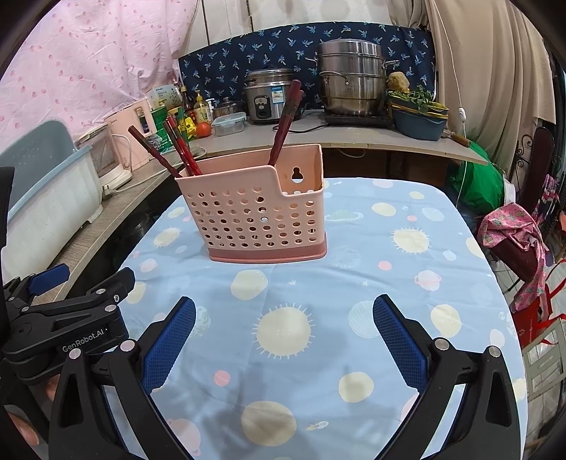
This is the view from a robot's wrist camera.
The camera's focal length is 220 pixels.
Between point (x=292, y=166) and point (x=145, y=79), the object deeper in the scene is point (x=145, y=79).
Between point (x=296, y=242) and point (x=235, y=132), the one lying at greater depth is point (x=235, y=132).
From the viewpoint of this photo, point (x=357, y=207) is 39.3 cm away.
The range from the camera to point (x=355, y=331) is 21.9 cm.
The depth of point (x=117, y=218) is 38.2 cm.
